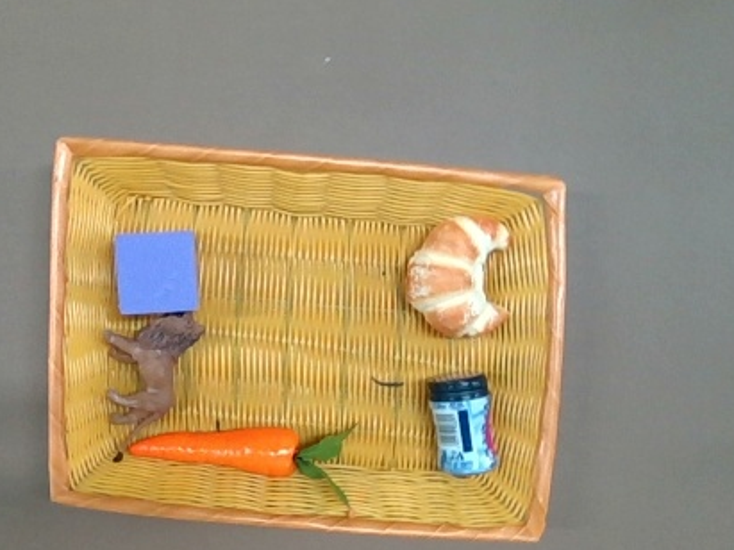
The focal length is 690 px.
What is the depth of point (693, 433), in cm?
60.0
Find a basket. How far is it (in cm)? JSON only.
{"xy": [313, 347], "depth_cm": 59.5}
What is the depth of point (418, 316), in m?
0.593
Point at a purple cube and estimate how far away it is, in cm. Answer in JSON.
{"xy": [154, 263], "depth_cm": 52.1}
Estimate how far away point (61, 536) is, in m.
0.601
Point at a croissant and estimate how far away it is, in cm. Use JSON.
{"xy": [449, 266], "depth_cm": 54.2}
